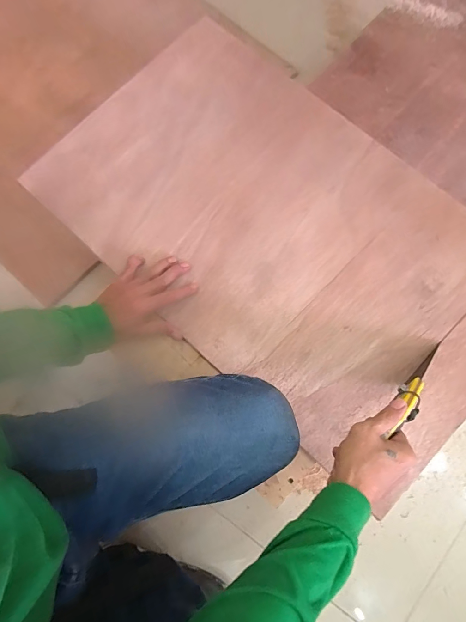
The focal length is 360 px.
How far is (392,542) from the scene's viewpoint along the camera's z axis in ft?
2.152

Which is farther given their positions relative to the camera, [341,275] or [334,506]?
[341,275]

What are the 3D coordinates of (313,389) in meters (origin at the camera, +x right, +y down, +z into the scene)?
(0.129, 0.127, 0.556)

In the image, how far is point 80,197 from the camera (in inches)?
27.93

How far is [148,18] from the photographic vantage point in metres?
1.143

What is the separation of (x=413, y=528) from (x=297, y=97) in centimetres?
87.5

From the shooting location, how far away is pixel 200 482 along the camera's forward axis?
40.4 cm

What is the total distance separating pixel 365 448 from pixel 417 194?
1.604ft

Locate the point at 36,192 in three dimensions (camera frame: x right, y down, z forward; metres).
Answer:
(-0.357, -0.211, 0.725)

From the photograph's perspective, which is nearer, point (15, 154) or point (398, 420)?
point (398, 420)

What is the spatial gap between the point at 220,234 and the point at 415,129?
417 millimetres

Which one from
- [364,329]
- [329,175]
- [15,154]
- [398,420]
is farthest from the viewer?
[15,154]

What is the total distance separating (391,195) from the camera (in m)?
0.650

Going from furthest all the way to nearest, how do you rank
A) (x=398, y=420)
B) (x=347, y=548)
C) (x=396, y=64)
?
(x=396, y=64) > (x=398, y=420) > (x=347, y=548)

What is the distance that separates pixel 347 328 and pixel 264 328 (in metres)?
0.135

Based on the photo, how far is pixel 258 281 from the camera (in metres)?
0.622

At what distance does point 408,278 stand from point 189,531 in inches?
25.21

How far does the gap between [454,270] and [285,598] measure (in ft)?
1.801

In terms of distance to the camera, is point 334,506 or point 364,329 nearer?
point 334,506

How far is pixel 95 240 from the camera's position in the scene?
67.6 cm

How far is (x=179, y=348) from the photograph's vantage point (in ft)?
2.014

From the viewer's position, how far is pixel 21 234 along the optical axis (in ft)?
3.143

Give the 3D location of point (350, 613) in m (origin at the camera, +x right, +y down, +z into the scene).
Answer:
(0.231, 0.593, 0.622)
